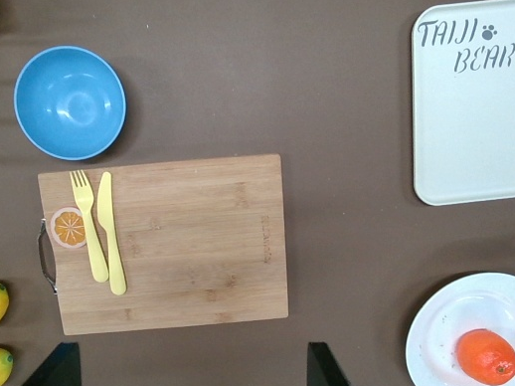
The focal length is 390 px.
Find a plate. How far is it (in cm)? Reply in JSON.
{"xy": [472, 47], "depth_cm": 51.5}
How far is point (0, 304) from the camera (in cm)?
52.9
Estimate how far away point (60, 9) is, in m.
0.497
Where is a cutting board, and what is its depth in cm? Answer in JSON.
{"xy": [201, 221], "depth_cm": 53.5}
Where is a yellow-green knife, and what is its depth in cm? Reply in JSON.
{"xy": [103, 200], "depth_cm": 52.4}
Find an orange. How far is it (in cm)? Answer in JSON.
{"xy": [486, 355], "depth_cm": 53.3}
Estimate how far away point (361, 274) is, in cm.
56.8
